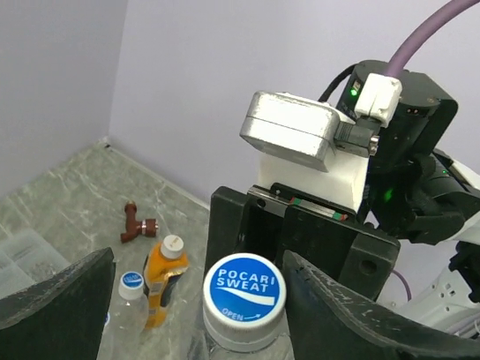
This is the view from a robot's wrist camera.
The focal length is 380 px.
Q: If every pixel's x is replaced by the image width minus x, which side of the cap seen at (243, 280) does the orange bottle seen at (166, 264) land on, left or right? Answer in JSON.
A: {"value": "right"}
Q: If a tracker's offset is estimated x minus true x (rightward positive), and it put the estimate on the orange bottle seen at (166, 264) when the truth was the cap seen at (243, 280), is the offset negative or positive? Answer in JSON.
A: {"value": "negative"}
